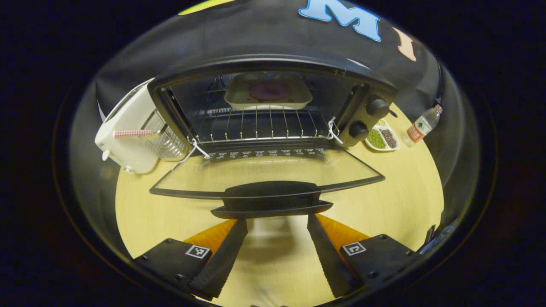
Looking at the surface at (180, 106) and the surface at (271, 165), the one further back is the surface at (271, 165).
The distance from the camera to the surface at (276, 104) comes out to 224 millimeters.
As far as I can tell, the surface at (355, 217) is 184 millimeters from the camera.
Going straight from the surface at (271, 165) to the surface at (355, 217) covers 186 millimeters.
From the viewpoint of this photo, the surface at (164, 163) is 245 millimeters away.
